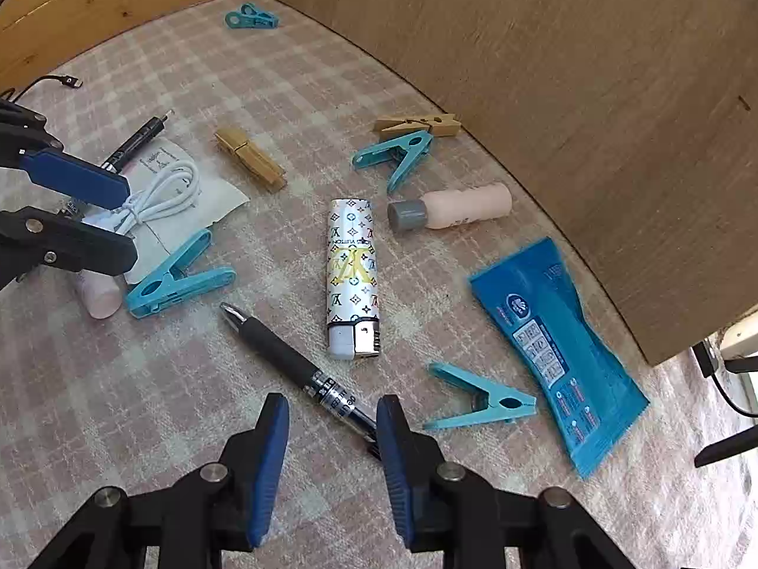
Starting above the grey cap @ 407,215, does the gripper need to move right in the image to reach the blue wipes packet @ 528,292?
Yes
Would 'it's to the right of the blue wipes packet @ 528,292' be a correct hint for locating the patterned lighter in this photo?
No
